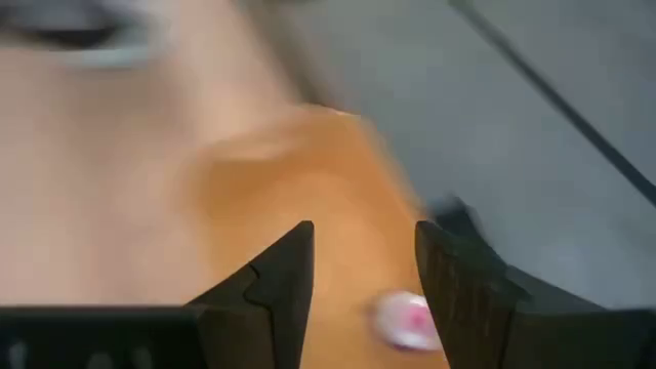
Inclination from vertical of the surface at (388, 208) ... 9°
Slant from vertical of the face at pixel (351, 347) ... 87°
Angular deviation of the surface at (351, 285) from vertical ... 90°
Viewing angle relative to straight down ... 25°
